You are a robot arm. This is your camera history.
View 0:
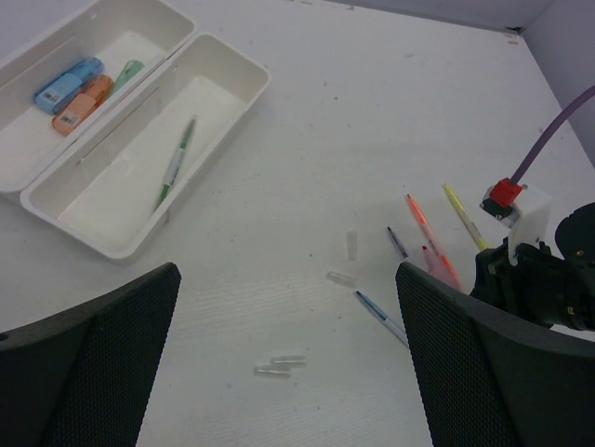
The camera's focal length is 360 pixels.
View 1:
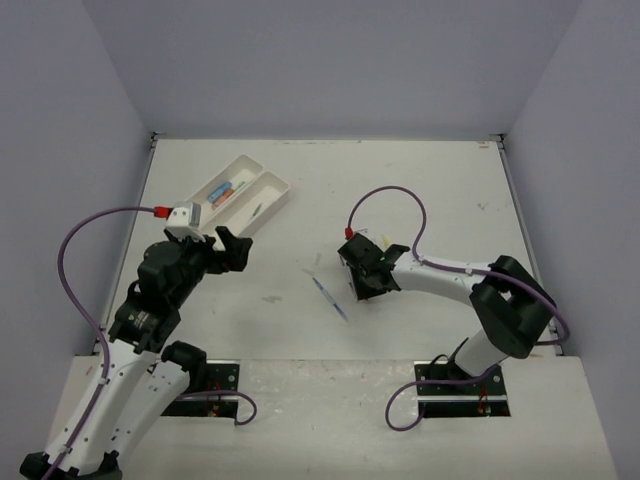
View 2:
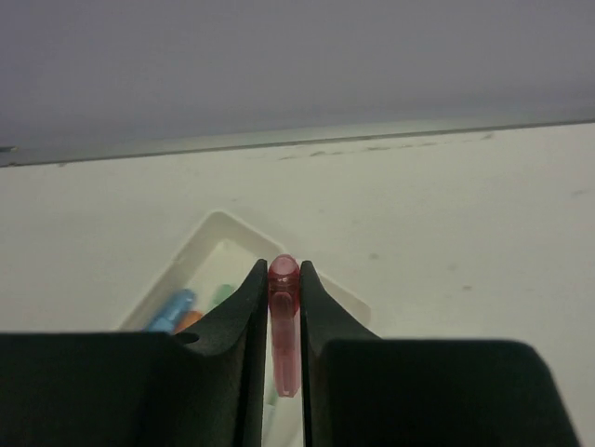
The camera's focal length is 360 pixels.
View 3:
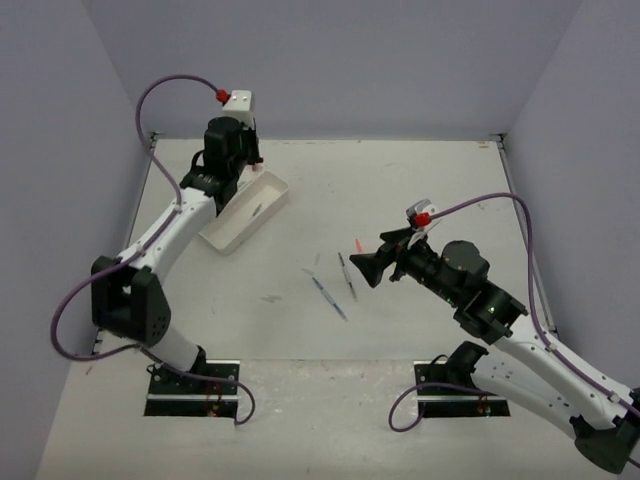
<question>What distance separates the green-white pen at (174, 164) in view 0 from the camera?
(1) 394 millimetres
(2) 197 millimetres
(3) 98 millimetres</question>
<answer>(1)</answer>
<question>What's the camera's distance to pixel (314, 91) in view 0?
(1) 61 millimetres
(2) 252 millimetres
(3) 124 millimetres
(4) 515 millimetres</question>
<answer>(4)</answer>
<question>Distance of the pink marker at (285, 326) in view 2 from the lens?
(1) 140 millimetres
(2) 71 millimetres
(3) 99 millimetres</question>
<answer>(1)</answer>
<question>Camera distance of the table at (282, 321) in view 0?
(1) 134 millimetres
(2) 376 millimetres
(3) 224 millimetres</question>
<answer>(2)</answer>
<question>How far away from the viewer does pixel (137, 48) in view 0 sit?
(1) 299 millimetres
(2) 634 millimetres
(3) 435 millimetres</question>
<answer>(3)</answer>
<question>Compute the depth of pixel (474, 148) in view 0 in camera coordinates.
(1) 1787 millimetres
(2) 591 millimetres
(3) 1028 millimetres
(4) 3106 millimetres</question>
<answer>(2)</answer>
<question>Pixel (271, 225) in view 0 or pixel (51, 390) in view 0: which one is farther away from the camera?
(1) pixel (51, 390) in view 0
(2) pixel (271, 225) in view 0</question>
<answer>(2)</answer>
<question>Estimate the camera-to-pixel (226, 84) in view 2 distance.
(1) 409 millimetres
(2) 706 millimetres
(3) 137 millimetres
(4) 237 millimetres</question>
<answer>(1)</answer>
